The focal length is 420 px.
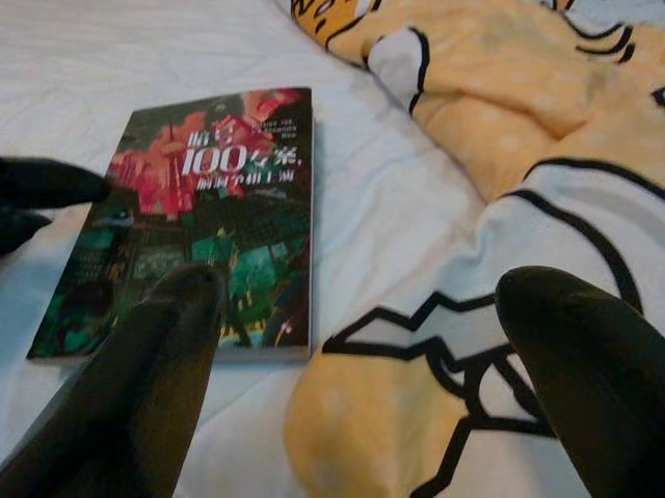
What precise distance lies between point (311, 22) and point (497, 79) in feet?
0.794

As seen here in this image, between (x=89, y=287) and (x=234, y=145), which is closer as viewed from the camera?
(x=89, y=287)

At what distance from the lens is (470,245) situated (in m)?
0.195

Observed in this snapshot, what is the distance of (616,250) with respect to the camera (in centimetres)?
16.8

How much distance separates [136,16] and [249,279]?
46.4 centimetres

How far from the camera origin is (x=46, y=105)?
367 millimetres

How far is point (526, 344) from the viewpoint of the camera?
0.090 metres

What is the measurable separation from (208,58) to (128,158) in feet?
0.608

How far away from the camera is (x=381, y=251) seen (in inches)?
9.09

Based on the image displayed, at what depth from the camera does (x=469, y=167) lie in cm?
26.0

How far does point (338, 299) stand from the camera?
21.1 centimetres

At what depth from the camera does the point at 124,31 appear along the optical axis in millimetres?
479

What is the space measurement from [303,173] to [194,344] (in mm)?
189

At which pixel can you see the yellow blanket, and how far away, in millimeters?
(489, 123), 256 millimeters

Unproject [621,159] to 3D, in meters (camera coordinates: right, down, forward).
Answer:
(0.133, -0.040, 0.193)

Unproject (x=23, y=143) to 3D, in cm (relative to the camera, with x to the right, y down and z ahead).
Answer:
(-24.1, -8.0, 32.8)

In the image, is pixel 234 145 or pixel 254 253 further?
pixel 234 145

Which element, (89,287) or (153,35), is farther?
(153,35)
